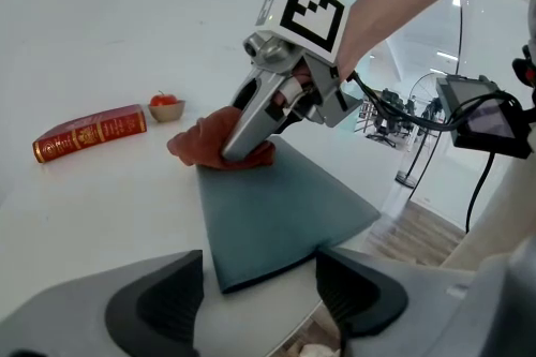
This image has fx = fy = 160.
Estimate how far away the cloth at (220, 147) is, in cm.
17.9
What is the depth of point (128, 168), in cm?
20.5
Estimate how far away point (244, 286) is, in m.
0.097
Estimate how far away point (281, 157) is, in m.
0.212
